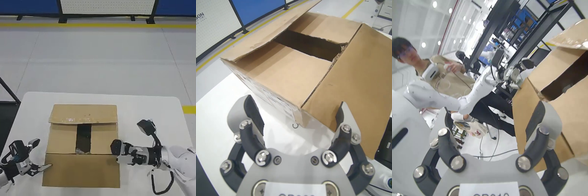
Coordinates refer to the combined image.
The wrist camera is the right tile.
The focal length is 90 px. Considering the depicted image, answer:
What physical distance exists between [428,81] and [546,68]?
37.16 inches

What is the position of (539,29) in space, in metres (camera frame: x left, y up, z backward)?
(-0.431, 0.598, -0.722)

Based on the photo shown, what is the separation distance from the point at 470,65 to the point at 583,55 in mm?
763

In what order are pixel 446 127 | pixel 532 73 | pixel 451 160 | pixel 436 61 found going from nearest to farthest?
pixel 451 160 → pixel 446 127 → pixel 532 73 → pixel 436 61

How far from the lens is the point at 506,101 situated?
3.315 feet

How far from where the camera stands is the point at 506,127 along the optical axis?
1.018 metres

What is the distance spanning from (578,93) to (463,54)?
6.145 feet

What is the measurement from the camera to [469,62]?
775 mm

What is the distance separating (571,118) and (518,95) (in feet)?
0.691

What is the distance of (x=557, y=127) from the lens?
0.072m

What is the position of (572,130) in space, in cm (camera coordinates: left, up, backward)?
(-12.6, -5.1, -12.4)

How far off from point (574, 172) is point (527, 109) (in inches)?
7.88

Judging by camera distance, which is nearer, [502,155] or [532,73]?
[532,73]

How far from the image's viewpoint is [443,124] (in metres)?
0.091

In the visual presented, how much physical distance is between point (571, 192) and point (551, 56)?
14.92 inches

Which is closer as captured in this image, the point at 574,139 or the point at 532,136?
the point at 532,136

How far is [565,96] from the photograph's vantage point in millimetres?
167

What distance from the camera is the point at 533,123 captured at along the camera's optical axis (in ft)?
0.275

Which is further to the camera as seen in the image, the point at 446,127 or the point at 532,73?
the point at 532,73

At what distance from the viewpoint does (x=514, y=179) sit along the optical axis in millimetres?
49

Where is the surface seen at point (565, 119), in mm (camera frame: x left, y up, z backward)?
(-129, -38, -143)

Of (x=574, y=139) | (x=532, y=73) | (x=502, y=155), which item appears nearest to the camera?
(x=574, y=139)

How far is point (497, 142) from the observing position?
149.9cm
